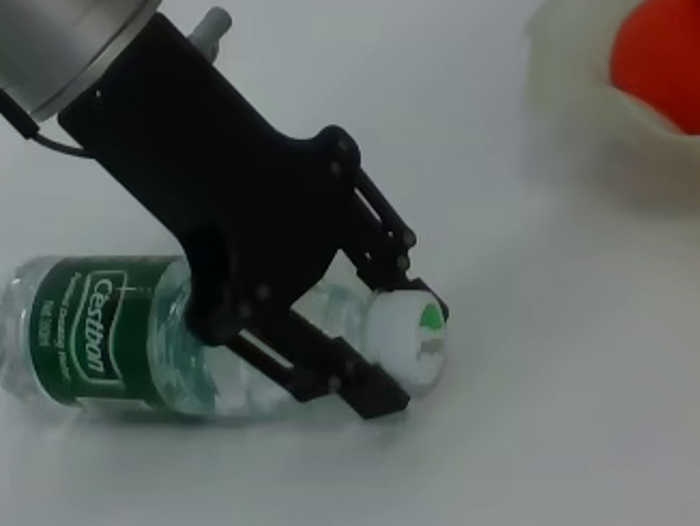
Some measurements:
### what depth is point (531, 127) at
58.7cm

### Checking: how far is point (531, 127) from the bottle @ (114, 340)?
22.6cm

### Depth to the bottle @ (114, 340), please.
45.9cm

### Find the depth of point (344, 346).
42.5cm

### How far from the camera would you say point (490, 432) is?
42.9cm

